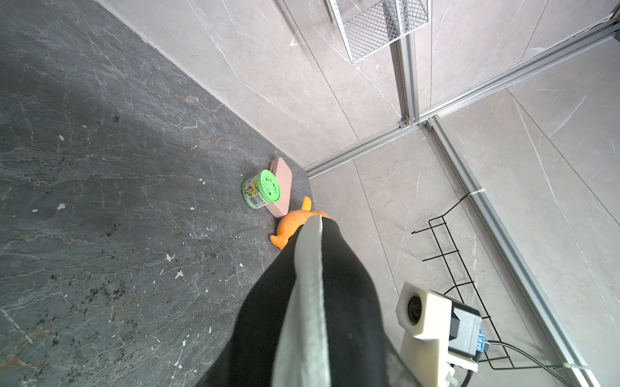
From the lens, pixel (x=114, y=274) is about 220 mm away.
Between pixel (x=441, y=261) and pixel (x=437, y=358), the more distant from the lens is pixel (x=441, y=261).
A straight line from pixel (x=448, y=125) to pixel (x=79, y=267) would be 872 mm long.
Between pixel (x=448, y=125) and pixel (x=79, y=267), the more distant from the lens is pixel (x=448, y=125).
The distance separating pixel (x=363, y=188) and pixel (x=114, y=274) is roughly 694 mm.
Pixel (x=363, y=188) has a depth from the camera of 787 mm.
